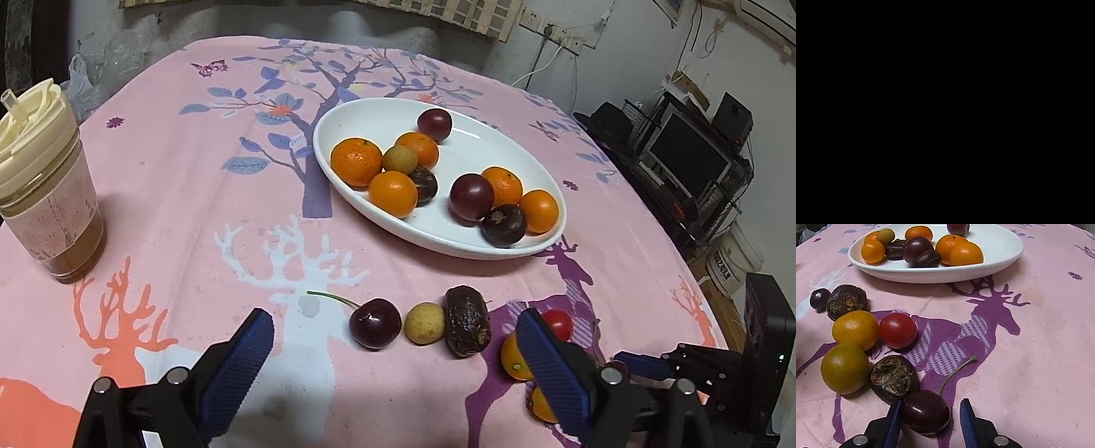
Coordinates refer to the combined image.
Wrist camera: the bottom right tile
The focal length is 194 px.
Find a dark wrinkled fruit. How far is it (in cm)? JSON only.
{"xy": [894, 379], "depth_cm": 12.7}
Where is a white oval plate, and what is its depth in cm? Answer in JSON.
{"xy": [1003, 245], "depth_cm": 25.3}
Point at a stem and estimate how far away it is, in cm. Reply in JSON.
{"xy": [950, 376], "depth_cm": 14.5}
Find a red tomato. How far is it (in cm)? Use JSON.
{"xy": [898, 330], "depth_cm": 14.9}
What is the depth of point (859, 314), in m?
0.151
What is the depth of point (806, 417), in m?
0.130
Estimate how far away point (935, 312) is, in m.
0.186
